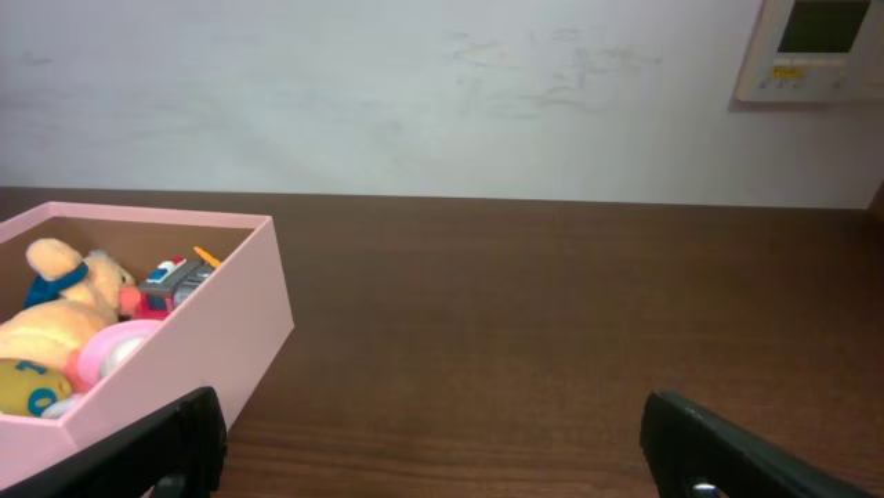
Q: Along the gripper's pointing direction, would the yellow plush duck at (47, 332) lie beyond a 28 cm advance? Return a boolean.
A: False
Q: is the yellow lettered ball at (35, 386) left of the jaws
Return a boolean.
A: True
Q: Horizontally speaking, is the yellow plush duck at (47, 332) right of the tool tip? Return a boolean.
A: False
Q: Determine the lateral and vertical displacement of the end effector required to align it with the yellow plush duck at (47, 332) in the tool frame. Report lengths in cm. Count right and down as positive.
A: (-25.0, 9.6)
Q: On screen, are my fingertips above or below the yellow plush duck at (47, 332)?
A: Below
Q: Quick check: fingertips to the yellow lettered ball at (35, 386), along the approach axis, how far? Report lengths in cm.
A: 11.7
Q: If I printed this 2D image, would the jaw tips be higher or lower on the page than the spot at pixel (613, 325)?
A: Lower
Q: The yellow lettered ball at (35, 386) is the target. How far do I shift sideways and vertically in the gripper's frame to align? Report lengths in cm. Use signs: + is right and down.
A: (-22.2, 10.0)
